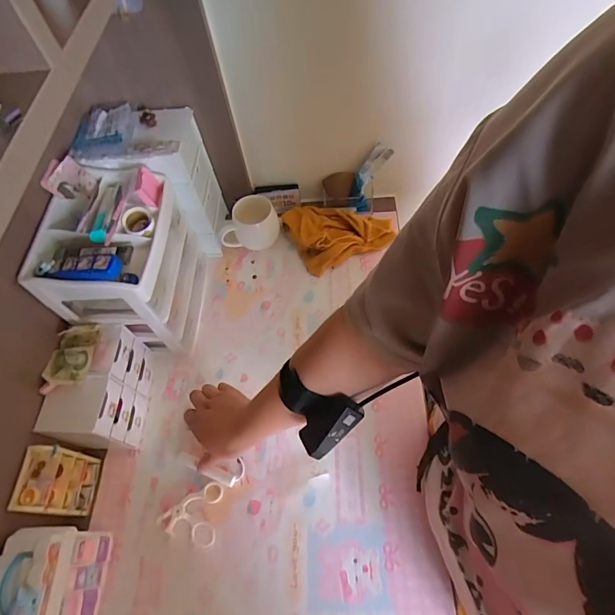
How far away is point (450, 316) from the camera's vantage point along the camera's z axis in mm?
264

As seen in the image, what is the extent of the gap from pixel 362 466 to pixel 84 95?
747mm

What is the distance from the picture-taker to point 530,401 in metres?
0.212

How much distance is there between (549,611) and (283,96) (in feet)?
2.633

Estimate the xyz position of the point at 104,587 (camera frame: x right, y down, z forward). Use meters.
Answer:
(-0.272, 0.374, 0.542)

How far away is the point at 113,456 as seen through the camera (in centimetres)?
63.8

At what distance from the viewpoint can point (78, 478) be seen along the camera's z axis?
0.582 metres

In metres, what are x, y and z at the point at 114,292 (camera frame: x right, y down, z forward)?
(-0.258, -0.020, 0.536)

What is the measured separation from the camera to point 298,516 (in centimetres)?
57.4

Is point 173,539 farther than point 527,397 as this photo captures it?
Yes

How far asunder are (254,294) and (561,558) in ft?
2.089

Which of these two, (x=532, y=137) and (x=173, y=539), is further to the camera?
(x=173, y=539)

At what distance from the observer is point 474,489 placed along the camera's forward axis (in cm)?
25.0

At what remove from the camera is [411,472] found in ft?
1.954

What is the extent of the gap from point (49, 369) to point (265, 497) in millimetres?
358

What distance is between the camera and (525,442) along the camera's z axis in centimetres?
21.5

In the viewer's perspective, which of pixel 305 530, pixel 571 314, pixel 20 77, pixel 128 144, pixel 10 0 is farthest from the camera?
pixel 128 144

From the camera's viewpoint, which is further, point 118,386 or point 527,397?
point 118,386

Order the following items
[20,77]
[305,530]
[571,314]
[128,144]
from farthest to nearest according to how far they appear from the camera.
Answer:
[128,144] → [305,530] → [20,77] → [571,314]

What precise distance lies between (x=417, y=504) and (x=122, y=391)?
45.8 centimetres

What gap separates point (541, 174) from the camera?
200 millimetres

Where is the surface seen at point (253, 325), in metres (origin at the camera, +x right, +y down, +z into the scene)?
(-0.099, 0.033, 0.733)

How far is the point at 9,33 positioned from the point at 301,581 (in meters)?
0.622
